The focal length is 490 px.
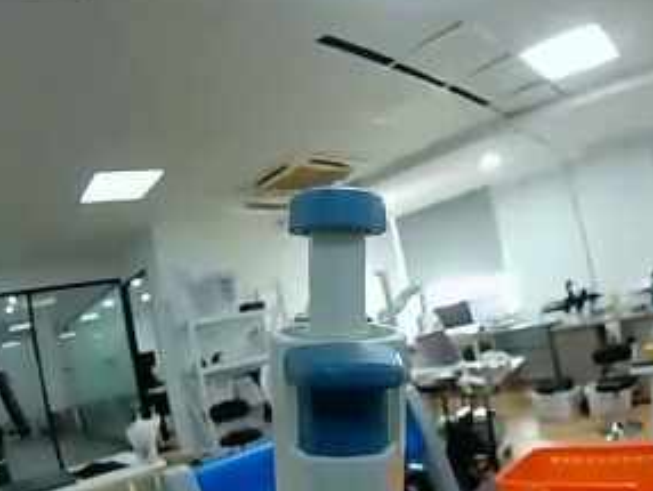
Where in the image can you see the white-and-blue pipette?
(336,453)

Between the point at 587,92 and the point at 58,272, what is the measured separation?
591.6 centimetres

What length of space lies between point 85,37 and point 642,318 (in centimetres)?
430.1

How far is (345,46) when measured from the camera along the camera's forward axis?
2594mm

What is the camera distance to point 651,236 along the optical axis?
4.23 metres

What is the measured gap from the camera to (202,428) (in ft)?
14.97

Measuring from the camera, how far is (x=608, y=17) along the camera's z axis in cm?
238.2

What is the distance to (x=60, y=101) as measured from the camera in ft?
7.76

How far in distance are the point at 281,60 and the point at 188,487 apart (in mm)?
2629

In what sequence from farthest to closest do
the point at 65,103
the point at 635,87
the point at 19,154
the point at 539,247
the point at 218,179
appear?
1. the point at 539,247
2. the point at 218,179
3. the point at 635,87
4. the point at 19,154
5. the point at 65,103

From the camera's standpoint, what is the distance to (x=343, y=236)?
3.35 inches

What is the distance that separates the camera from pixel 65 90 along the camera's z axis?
2279mm

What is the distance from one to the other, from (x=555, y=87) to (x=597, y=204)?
1.91 meters

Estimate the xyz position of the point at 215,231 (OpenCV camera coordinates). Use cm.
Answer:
(-124.6, -17.6, 541.2)

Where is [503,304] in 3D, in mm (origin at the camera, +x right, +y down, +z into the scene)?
(2127, 666, 5539)

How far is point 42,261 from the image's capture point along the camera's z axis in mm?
5113

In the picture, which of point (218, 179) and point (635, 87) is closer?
point (635, 87)

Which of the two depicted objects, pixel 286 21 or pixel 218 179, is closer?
pixel 286 21
